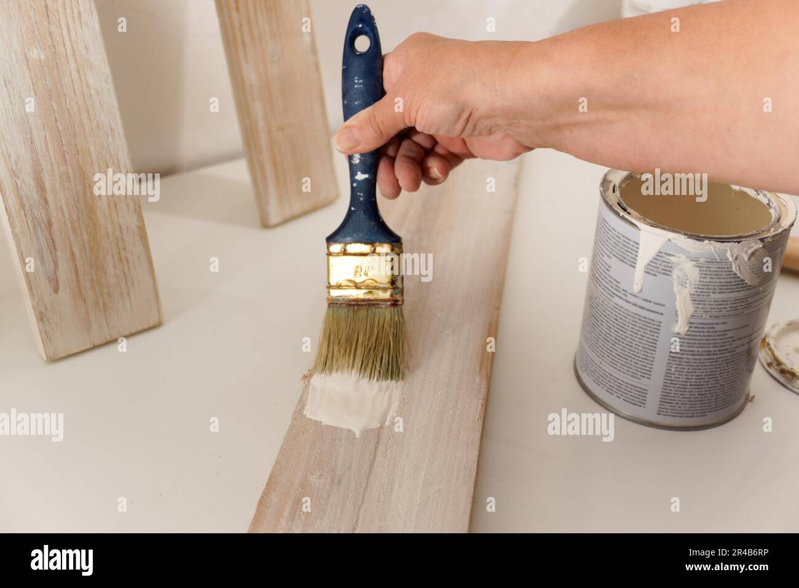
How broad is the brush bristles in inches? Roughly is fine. Best guess: 2 inches.
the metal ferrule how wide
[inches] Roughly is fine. About 2 inches, judging by the image.
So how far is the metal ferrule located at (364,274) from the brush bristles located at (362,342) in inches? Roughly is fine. 2 inches or so.
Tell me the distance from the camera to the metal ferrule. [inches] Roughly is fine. The camera is 30 inches from the metal ferrule.
